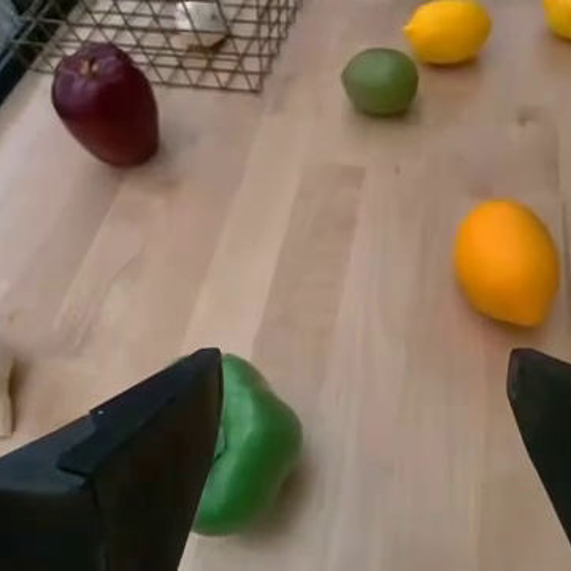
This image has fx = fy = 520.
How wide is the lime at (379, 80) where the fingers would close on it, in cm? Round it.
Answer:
Approx. 6 centimetres.
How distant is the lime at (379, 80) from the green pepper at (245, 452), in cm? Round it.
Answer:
Approx. 30 centimetres.
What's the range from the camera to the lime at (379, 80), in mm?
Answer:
Approx. 388 millimetres.
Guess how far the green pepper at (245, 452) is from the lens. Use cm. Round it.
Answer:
Approx. 21 centimetres.
